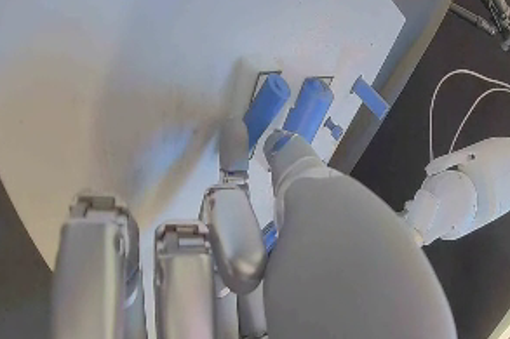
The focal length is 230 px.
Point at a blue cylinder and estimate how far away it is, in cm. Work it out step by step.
Pixel: (314, 99)
Opposite edges: (296, 101), (324, 115)
Size in pixels = √((324 − 296)² + (115 − 101)²) = 31 px
True size ≈ 2.0 cm
Distance from the camera = focal length × true size / size in pixels = 230 × 2.0 / 31 = 14.8 cm
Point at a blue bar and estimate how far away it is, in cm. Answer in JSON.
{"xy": [371, 99], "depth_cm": 22.7}
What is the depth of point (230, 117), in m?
0.13
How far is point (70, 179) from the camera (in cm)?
7.4
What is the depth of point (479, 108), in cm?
50.1
